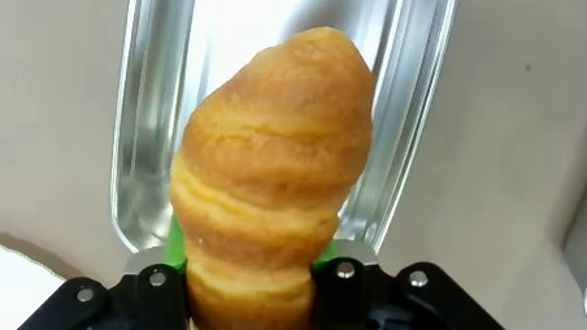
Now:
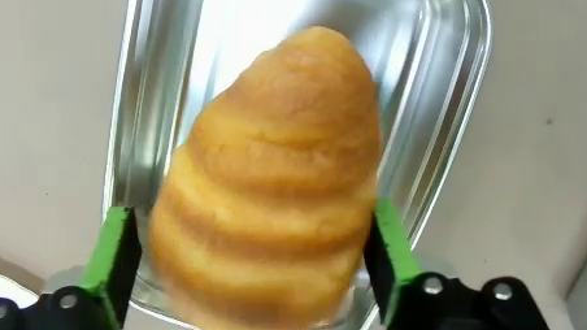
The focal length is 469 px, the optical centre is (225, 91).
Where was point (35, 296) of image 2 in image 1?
[47, 268]
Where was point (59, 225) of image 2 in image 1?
[69, 194]
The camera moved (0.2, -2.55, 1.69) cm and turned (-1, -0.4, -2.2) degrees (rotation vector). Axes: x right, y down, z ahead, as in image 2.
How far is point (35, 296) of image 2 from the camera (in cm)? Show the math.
In image 1: (47, 268)
Lens distortion: too large to triangulate
Depth by eye ≈ 27.4 cm
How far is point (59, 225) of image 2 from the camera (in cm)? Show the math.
In image 1: (69, 194)
Lens distortion: too large to triangulate
Depth by eye ≈ 27.3 cm
